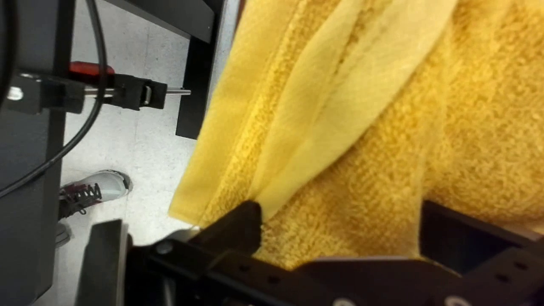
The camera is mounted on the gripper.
Q1. Looking at this photo, what's the depth of pixel (127, 222), in millimetres?
A1. Approximately 986 millimetres.

Q2. what is distance of pixel (439, 281) to the camera
In millimetres, please.
A2. Approximately 75 millimetres.

Q3. At what distance from the camera does pixel (38, 122) appear, in millimetres?
A3. Approximately 192 millimetres.

